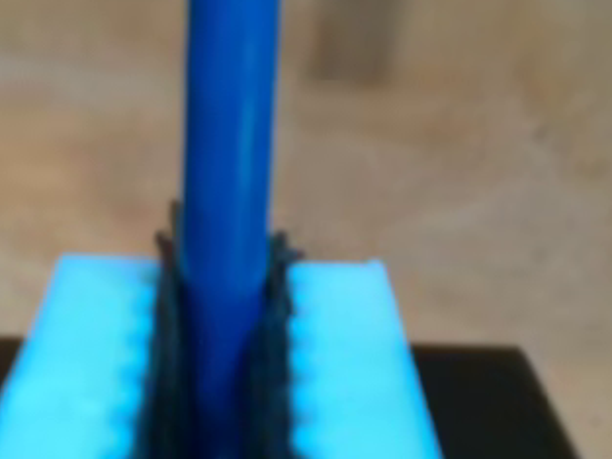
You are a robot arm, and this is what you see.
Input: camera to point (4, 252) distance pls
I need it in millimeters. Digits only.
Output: 204
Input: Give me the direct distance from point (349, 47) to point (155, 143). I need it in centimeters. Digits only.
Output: 3.6
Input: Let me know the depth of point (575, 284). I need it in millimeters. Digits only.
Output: 192
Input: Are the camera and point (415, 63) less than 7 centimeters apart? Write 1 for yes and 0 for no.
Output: 0
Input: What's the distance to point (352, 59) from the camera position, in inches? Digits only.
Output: 7.1
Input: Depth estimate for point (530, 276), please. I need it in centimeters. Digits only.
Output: 19.2
